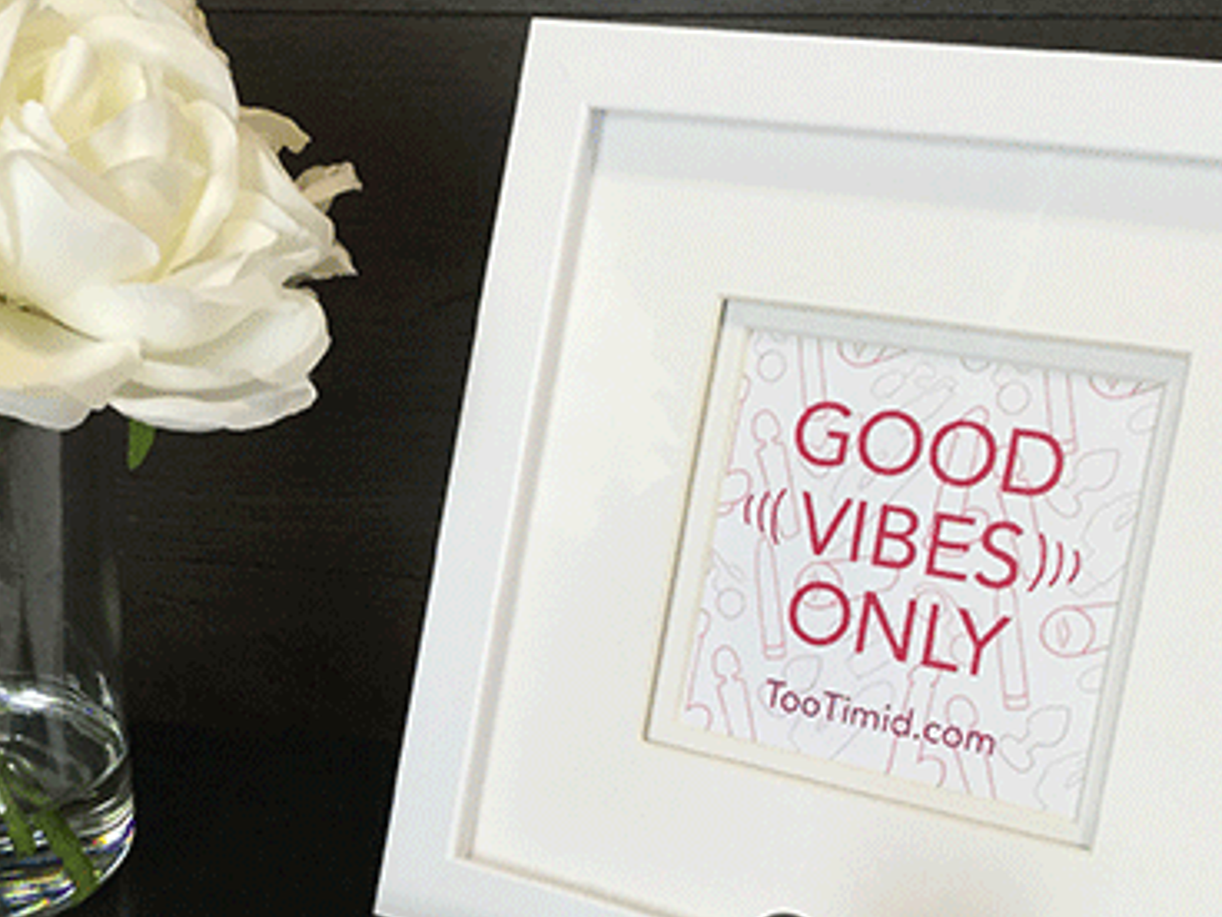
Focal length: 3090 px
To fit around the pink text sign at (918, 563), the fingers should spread 9.7 cm.
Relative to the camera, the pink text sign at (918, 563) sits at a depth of 66.5 cm.
